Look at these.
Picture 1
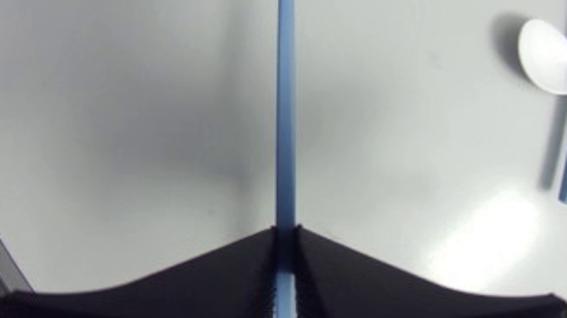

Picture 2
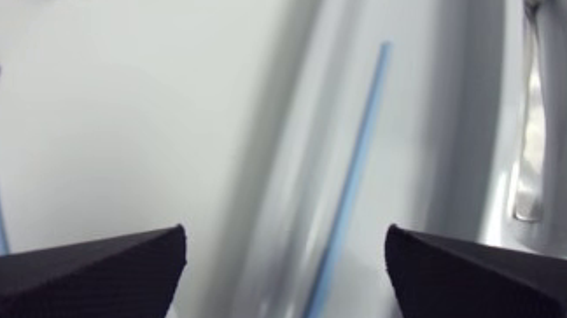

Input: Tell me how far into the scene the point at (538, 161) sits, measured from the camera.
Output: 18.4 cm
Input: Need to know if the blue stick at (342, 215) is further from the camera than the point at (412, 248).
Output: Yes
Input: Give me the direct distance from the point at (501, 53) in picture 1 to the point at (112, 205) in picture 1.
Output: 17.5 cm
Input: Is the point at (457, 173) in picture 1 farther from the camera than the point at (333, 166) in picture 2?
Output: No
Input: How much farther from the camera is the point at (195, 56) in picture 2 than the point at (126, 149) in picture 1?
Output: 5.6 cm
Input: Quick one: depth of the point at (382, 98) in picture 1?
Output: 14.6 cm
